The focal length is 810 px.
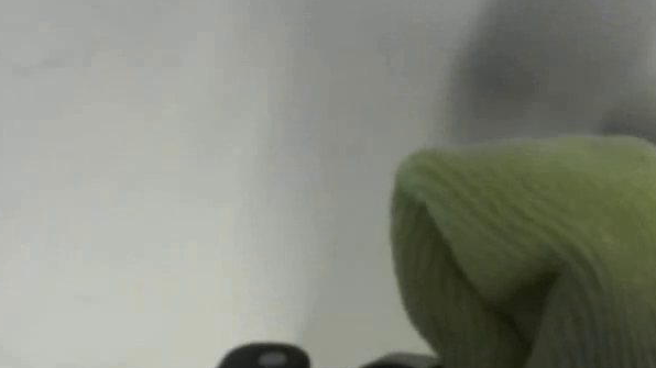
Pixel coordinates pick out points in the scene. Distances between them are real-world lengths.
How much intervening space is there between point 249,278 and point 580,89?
11.9cm

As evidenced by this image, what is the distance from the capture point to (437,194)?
0.122m

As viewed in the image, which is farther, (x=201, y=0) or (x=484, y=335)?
(x=201, y=0)

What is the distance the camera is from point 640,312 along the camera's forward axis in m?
0.108

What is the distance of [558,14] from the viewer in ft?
0.677

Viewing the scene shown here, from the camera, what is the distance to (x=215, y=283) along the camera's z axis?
26.5cm

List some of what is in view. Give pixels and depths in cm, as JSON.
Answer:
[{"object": "cloth", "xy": [596, 260], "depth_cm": 11.0}]

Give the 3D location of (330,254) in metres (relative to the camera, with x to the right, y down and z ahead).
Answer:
(0.001, 0.022, 0.253)

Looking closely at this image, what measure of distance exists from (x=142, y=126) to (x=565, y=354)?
0.161m

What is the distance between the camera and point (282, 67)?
0.225 metres

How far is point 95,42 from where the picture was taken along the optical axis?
0.748 feet

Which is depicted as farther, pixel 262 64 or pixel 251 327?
pixel 251 327

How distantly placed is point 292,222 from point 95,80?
2.70 inches

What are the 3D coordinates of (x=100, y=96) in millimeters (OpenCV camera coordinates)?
(-63, -24, 236)

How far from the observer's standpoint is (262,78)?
227mm

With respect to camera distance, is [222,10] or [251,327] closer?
[222,10]

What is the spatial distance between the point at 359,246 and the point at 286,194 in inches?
1.10

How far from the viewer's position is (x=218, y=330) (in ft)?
0.900
